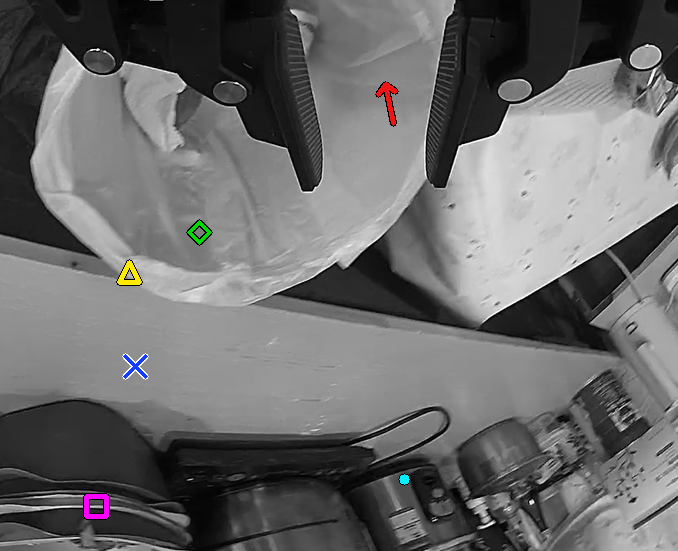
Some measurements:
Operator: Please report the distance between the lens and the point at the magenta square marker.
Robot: 10.3 inches
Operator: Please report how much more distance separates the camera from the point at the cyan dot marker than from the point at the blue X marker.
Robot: 14.5 inches
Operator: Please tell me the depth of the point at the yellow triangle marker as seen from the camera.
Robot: 10.3 inches
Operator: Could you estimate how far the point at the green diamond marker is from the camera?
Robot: 12.6 inches
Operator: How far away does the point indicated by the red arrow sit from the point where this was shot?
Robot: 11.8 inches
